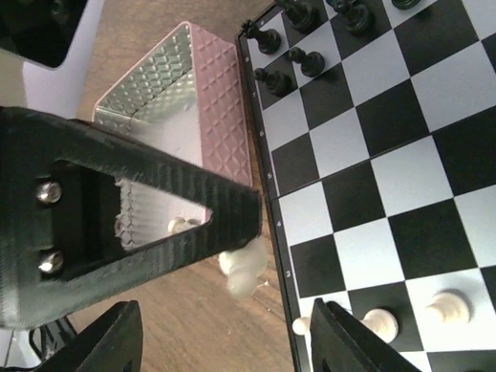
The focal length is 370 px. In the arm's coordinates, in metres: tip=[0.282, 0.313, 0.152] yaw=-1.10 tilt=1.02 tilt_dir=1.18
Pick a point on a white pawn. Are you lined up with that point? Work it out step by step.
White pawn: at (377, 319)
Spot straight below the gripper: (413, 308)
Offset right in the picture ≈ -0.015 m
Offset up in the picture ≈ -0.006 m
Picture right, in the arm's axes = (cos(yaw), sin(yaw)) = (cos(-1.10), sin(-1.10)) = (0.454, -0.891)
Picture up, in the arm's axes = (-sin(yaw), cos(yaw)) = (0.891, 0.454)
Move = offset right * picture right + offset up * picture up = -0.015 * (0.454, -0.891) + (-0.006) * (0.891, 0.454) = (-0.012, 0.011) m
New position = tip + move = (0.282, 0.313) + (-0.012, 0.011) = (0.270, 0.324) m
Distance to move = sqrt((-0.012)^2 + 0.011^2) = 0.016 m
Lined up (within 0.02 m)? 0.016 < 0.02, so yes
